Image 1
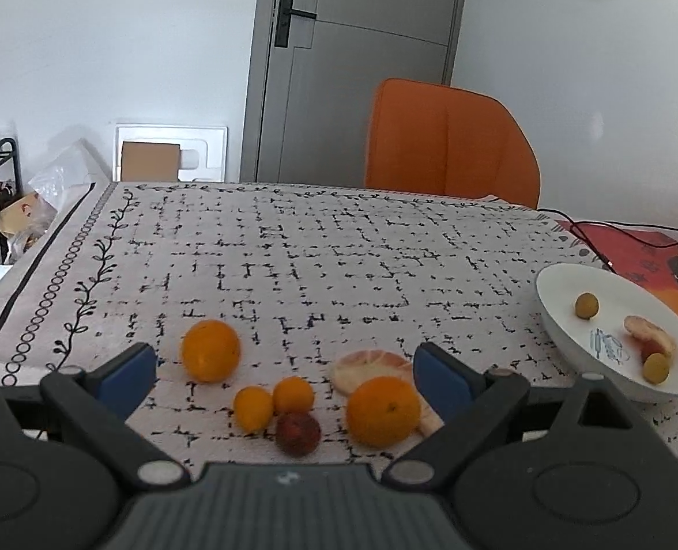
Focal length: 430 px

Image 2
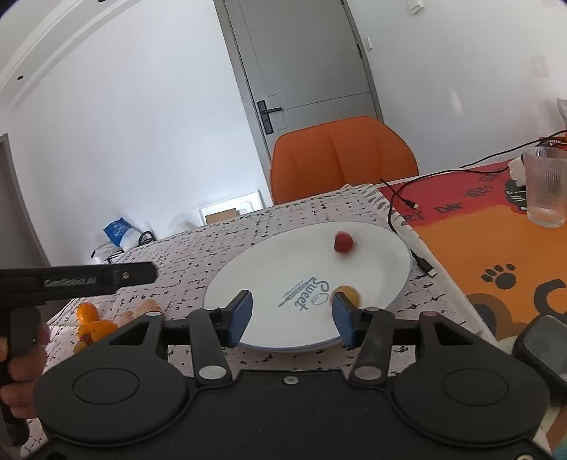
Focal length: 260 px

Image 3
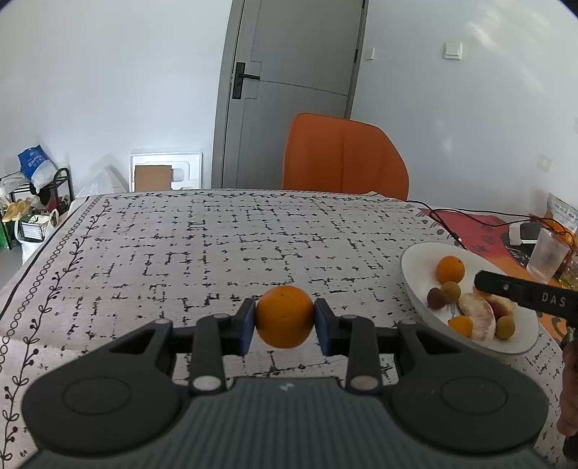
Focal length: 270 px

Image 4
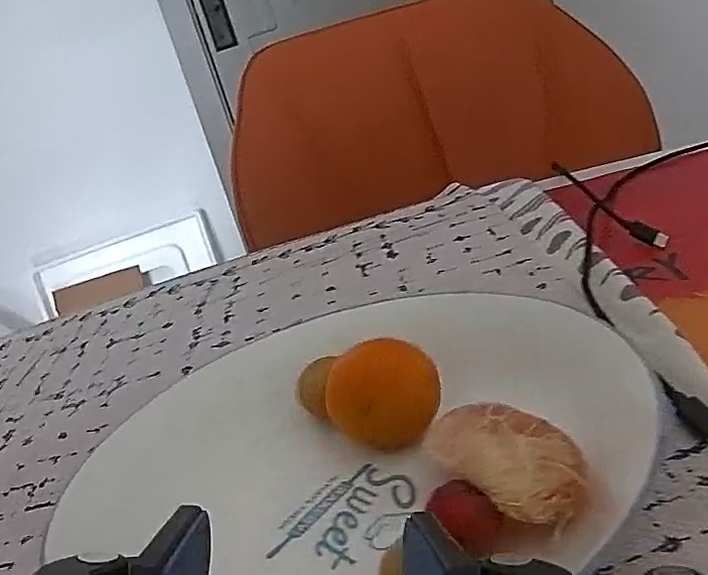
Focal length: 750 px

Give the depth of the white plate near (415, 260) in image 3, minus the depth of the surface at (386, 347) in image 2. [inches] 9.6 in
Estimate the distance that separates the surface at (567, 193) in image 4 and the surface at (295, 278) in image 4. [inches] approx. 7.6 in
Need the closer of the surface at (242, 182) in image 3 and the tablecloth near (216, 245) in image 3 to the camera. the tablecloth near (216, 245) in image 3
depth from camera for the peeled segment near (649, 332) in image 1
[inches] approx. 13.6 in
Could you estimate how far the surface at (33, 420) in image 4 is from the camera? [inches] approx. 16.1 in
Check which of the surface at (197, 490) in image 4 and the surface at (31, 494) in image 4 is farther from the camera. the surface at (31, 494) in image 4
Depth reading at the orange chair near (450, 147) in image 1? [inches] approx. 36.2 in
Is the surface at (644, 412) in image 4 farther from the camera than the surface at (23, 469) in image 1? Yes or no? yes
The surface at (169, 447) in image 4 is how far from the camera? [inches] approx. 11.5 in
